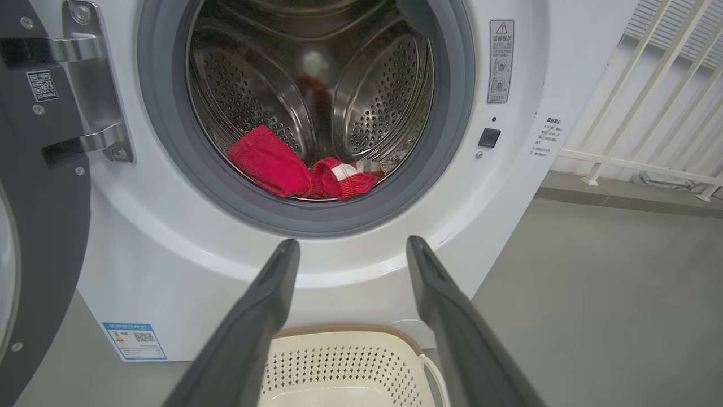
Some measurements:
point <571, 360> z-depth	0.658m
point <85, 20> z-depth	0.197m
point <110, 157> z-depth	0.261m
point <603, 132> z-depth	1.265m
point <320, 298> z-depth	0.415m
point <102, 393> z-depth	0.391m
